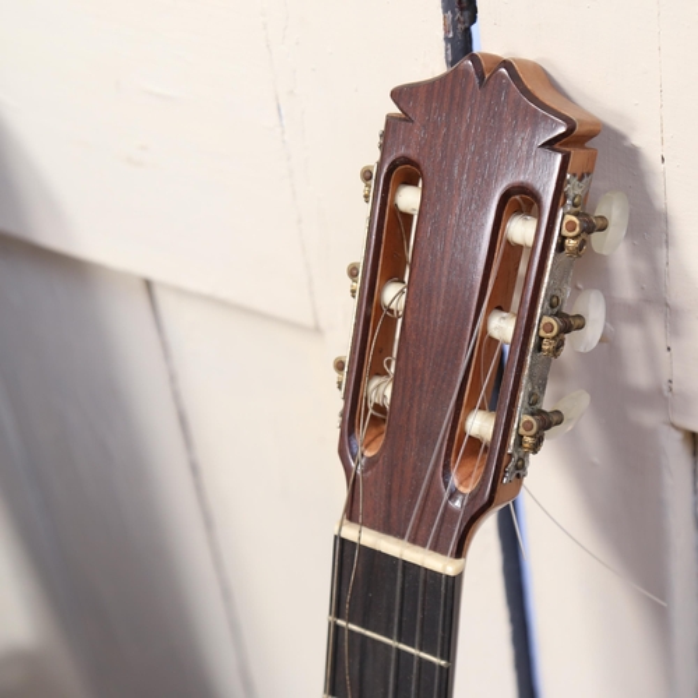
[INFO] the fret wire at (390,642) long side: 5.0 centimeters
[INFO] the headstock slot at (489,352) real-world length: 11.0 centimeters
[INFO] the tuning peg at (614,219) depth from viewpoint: 49.9 centimeters
